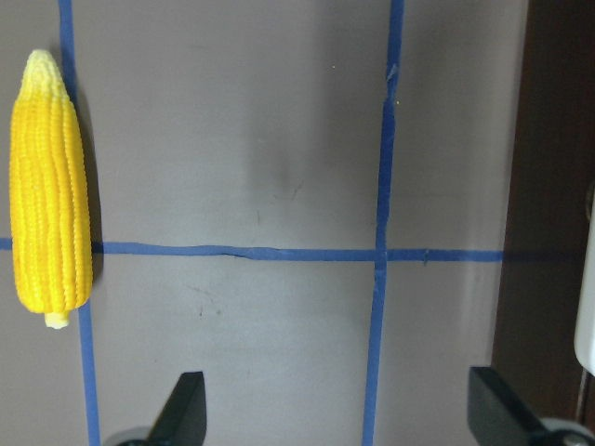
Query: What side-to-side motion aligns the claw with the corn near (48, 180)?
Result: 0.187 m left
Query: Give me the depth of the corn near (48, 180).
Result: 0.297 m
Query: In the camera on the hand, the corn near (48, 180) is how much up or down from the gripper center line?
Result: 0.072 m up
